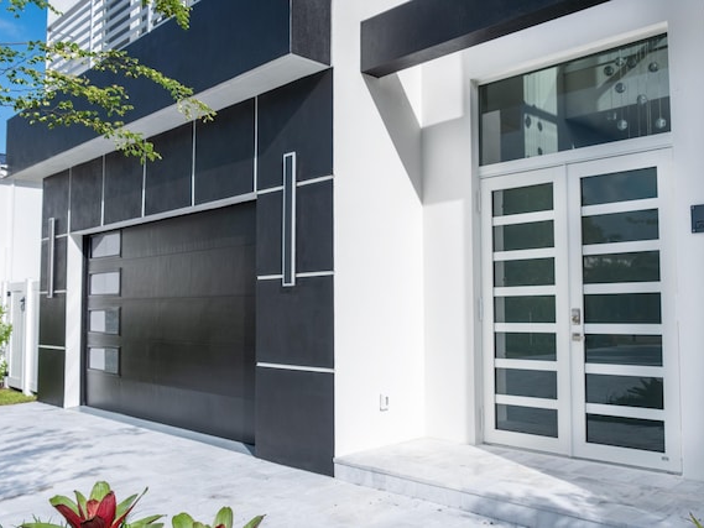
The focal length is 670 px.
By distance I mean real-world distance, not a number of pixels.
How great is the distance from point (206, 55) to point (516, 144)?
9.42 ft

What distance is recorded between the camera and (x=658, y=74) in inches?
194

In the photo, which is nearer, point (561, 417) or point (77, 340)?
point (561, 417)

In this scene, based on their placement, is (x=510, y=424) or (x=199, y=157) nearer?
(x=510, y=424)

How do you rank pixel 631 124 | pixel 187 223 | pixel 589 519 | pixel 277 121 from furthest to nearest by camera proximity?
pixel 187 223 → pixel 277 121 → pixel 631 124 → pixel 589 519

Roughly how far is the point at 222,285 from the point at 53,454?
226 cm

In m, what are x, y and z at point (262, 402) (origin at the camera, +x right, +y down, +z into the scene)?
(-0.79, 1.23, 5.93)

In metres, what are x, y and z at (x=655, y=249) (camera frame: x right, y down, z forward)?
(2.22, -0.11, 4.87)

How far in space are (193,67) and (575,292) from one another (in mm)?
3910

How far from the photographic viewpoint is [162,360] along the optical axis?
25.2ft

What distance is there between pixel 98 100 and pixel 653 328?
4201 millimetres

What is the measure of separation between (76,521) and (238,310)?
16.7ft

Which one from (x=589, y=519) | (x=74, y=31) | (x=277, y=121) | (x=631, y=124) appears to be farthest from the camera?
(x=74, y=31)

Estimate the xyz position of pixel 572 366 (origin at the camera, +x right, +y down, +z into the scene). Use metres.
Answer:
(1.74, 0.81, 5.27)

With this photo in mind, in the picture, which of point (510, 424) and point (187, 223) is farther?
point (187, 223)

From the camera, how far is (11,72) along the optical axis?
4.00 metres

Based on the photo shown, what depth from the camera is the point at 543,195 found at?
5.54 m

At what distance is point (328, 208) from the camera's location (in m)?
5.44

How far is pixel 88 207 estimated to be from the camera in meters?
8.77

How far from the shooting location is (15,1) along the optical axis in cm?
385

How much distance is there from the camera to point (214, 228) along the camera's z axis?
7000mm

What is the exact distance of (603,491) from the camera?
14.1 feet

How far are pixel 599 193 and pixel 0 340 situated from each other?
10.6m
